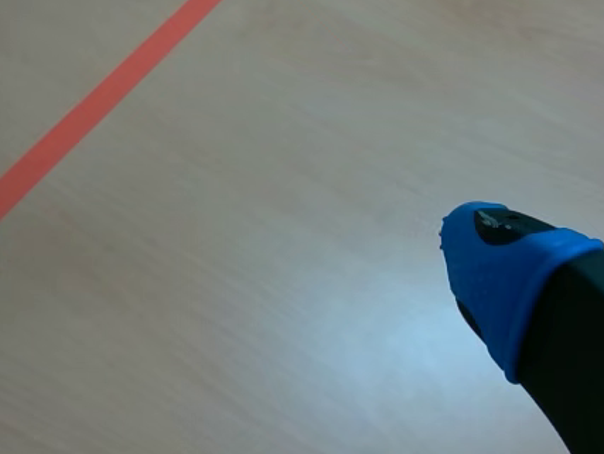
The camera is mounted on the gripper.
The depth of the spot at pixel column 252, row 115 is 37 centimetres.
The estimated depth of the spot at pixel column 190, row 253 from the camera is 32 centimetres.
The distance from the spot at pixel column 146, row 391 to the spot at pixel column 71, row 388 is 4 centimetres.
Comparing the spot at pixel column 71, row 388 and the spot at pixel column 146, row 153, the smaller distance from the camera belongs to the spot at pixel column 71, row 388.
The spot at pixel column 68, row 368 is at a depth of 28 centimetres.
The distance between the lens and the spot at pixel column 146, row 391 is 28 centimetres.
